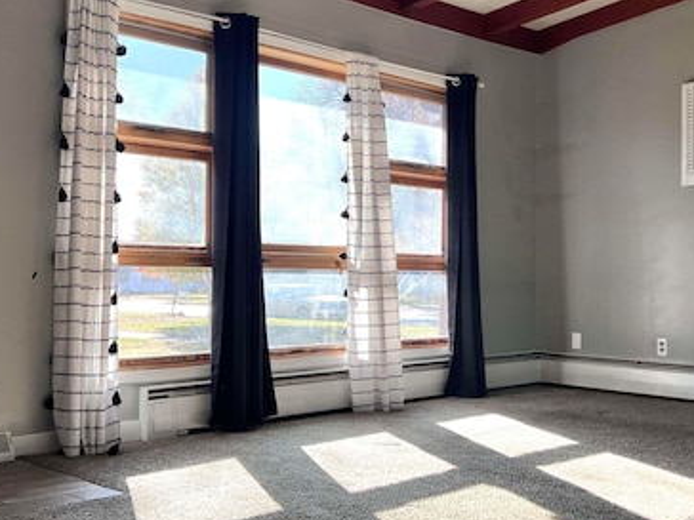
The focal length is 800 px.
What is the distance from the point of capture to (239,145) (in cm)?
437

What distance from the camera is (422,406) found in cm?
508

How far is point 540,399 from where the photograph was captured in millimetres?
5373

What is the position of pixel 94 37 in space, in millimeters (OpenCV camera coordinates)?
(-1202, -1067, 3890)

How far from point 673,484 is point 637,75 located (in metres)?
3.49

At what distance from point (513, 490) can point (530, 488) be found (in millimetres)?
77

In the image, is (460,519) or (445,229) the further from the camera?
(445,229)

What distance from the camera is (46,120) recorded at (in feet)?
12.7

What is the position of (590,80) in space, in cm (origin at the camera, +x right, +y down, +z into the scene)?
(187, -137, 598)

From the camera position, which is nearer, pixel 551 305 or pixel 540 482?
pixel 540 482

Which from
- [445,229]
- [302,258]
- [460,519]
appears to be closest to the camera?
[460,519]

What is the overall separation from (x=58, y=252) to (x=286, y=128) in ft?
5.25

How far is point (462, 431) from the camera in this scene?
4.25 m

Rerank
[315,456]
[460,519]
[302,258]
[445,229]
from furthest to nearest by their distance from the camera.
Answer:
[445,229] → [302,258] → [315,456] → [460,519]

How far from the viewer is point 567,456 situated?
3.66 meters

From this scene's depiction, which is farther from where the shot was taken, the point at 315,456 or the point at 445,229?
the point at 445,229

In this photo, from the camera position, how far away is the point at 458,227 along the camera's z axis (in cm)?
554

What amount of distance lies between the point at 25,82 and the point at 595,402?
388cm

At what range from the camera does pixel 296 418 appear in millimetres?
4661

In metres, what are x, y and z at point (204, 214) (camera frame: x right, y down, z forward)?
(-0.77, -0.25, 4.40)

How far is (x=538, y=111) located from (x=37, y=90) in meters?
3.90

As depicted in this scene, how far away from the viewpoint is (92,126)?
3858 millimetres

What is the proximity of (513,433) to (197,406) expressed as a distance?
1.68m
